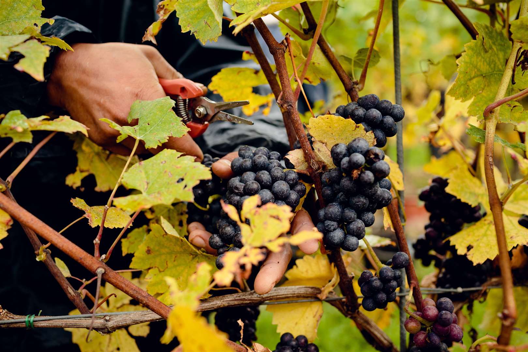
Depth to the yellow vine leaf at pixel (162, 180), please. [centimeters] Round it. About 33 cm
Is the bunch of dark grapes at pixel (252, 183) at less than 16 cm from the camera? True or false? False
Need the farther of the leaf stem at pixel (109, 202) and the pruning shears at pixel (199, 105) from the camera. The pruning shears
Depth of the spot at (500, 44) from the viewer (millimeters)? About 422 mm
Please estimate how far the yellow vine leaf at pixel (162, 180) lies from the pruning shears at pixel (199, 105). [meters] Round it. About 0.16 m
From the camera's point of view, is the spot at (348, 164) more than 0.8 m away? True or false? False
